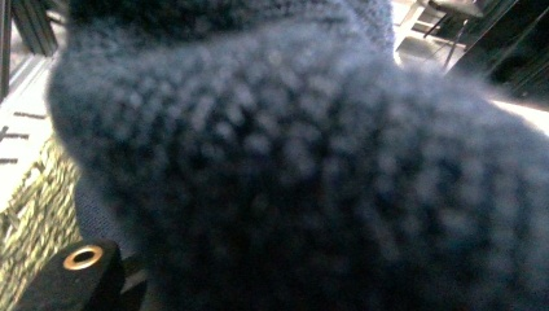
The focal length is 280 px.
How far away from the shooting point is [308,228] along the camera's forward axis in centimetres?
5.1

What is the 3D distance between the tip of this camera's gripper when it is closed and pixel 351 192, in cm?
6.4

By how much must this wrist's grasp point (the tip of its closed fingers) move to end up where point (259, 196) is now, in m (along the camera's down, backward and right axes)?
(0.000, 0.060, -0.012)

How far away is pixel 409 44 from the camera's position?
2.10 meters

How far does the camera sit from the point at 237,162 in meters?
0.05

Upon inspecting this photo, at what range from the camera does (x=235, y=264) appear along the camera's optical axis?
0.05m

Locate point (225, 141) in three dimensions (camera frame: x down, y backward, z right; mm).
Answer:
(-3, -54, -9)

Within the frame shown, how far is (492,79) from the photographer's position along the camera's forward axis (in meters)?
1.30

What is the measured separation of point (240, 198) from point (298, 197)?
1.1 cm

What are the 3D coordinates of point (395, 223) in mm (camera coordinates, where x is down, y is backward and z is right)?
(12, -48, 21)

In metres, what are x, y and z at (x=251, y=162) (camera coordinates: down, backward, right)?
(0.001, -0.054, -0.004)

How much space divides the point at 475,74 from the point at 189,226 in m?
1.69

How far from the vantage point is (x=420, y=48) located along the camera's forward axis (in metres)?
2.10

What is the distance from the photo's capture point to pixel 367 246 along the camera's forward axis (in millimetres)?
49

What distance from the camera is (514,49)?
1233 mm

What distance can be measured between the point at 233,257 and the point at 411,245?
3.2 centimetres

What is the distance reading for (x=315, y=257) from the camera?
5.1 cm
